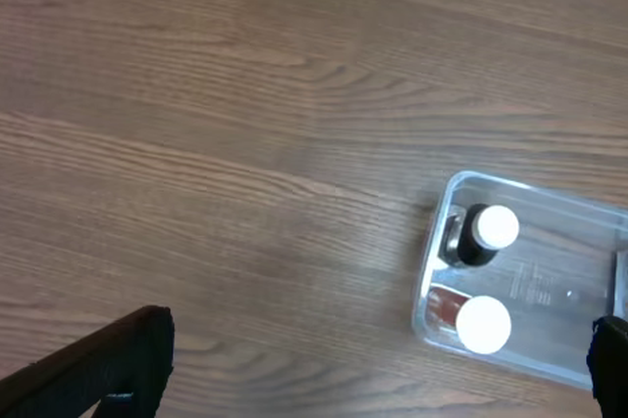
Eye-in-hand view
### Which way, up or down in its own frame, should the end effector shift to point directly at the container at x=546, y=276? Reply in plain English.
Shift down.

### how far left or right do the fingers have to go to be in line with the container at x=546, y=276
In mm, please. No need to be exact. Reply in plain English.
Just about 160 mm to the right.

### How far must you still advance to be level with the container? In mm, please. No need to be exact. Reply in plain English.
263 mm or so.

